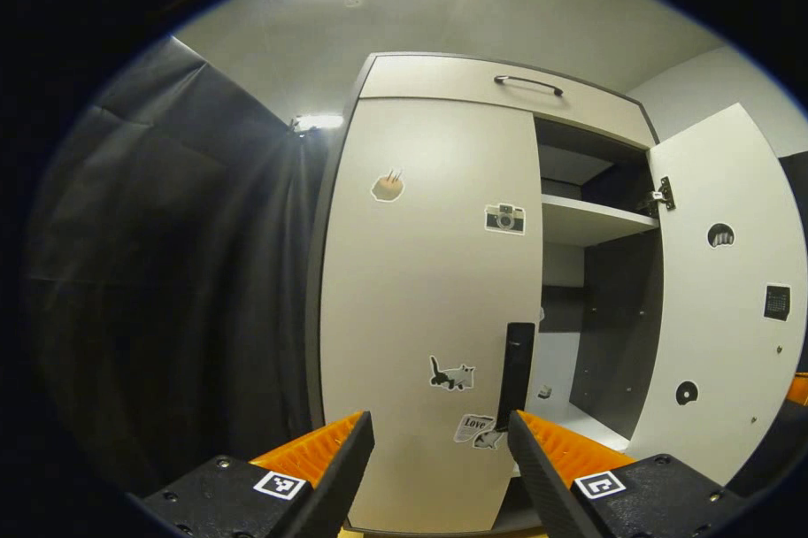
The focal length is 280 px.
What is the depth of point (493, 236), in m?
0.296
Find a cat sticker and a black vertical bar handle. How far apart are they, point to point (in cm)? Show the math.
Cat sticker: pixel (455, 378), depth ~ 28.9 cm
Black vertical bar handle: pixel (522, 329), depth ~ 25.4 cm
Offset across the image ~ 8.9 cm
Depth offset = 28.9 - 25.4 = 3.5 cm
Total distance = sqrt(offset across the image**2 + depth offset**2) = sqrt(8.9**2 + 3.5**2) = 9.6 cm
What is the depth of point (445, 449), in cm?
28.9
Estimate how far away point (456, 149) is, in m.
0.295
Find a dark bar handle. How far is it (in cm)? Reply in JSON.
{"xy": [498, 80], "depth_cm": 30.2}
